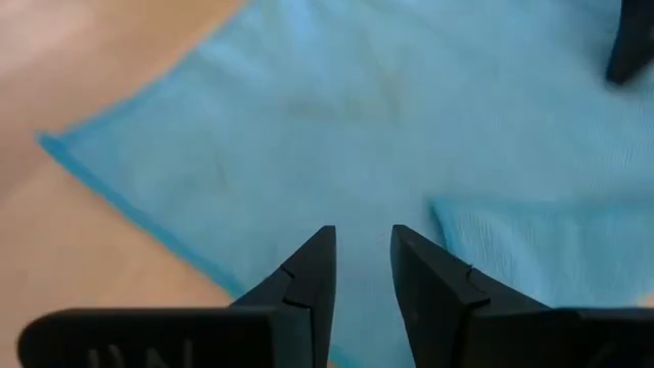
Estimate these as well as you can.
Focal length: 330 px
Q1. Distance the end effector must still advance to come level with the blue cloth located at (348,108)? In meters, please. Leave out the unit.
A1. 0.081

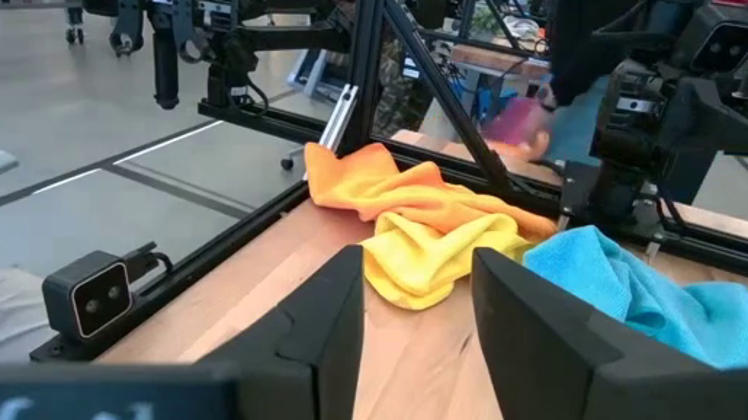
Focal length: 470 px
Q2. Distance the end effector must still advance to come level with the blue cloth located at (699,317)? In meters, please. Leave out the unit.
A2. 0.260

